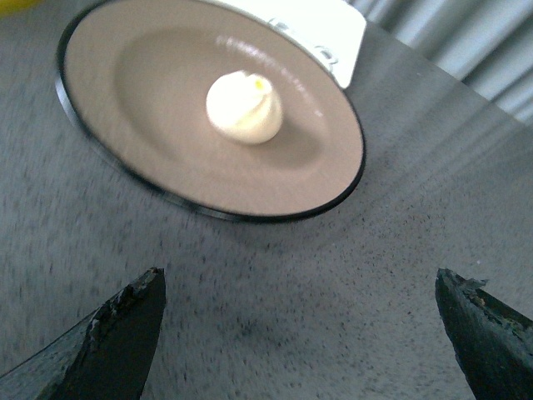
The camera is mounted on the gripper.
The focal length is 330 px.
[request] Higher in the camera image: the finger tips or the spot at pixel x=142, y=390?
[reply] the finger tips
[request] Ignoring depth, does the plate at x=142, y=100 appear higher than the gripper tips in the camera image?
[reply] yes
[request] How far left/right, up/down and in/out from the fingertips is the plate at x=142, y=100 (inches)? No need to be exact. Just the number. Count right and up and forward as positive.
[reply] [-4, 1, 6]
